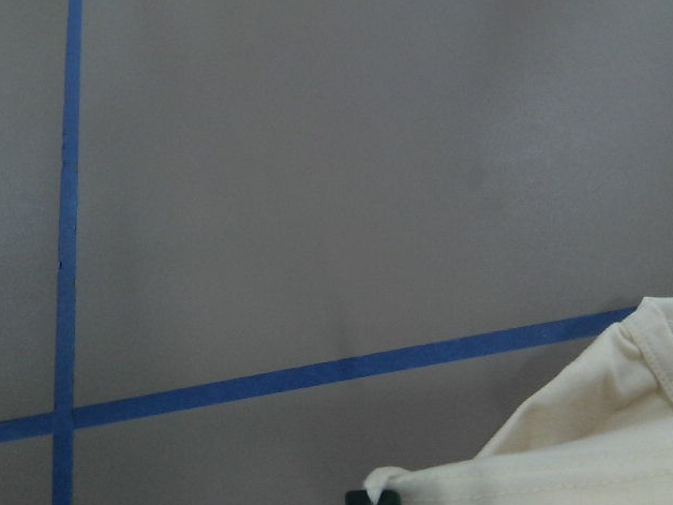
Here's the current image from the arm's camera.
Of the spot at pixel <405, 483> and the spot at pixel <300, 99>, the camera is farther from the spot at pixel <300, 99>.
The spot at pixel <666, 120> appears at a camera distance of 27 cm.
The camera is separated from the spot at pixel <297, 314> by 25 cm.
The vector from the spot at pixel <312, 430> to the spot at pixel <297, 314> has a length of 6 cm.
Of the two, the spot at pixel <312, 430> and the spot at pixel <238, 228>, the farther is the spot at pixel <238, 228>.
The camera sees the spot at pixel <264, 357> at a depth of 24 cm.
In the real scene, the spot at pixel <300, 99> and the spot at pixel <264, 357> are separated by 15 cm, point to point.
